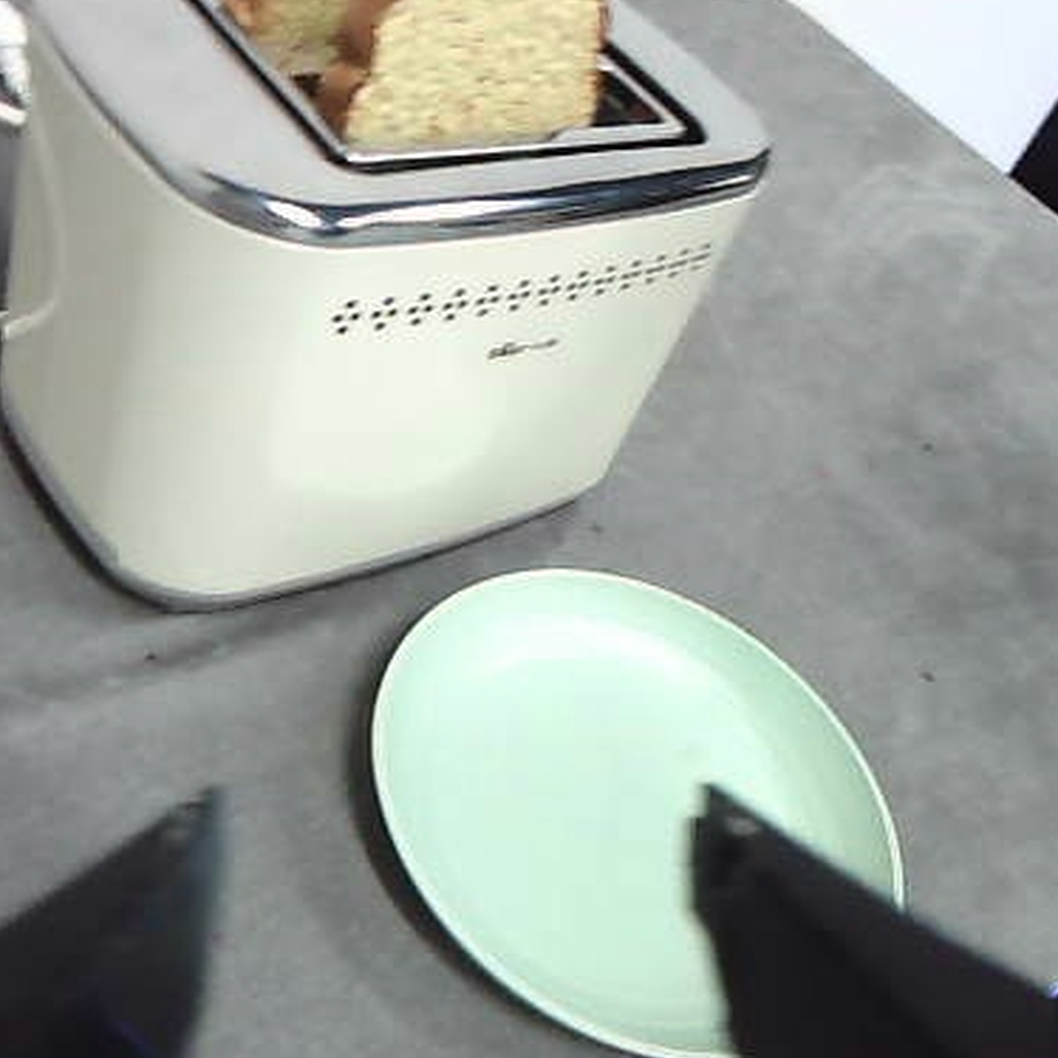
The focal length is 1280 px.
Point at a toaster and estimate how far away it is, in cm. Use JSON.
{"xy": [352, 315], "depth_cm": 38.0}
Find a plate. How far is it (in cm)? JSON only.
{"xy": [626, 799], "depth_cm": 47.3}
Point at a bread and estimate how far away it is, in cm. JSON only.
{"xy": [482, 46], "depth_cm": 40.1}
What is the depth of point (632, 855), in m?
0.457
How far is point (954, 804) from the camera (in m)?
0.535
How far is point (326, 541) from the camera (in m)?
0.465
